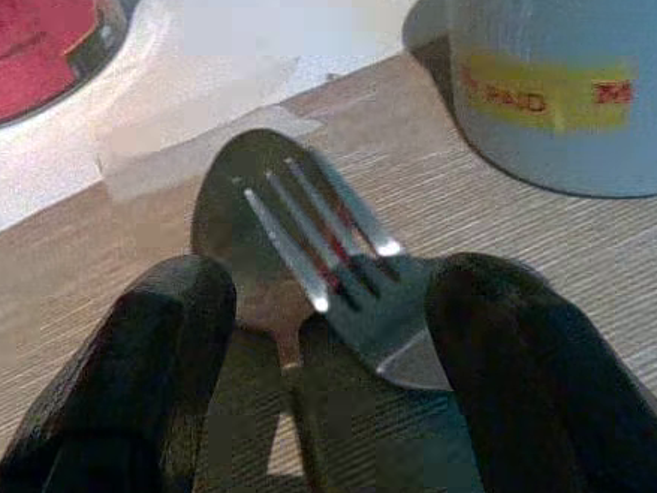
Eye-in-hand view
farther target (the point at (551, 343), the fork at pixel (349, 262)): fork at pixel (349, 262)
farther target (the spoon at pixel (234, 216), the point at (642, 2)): spoon at pixel (234, 216)
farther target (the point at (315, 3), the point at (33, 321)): point at (315, 3)
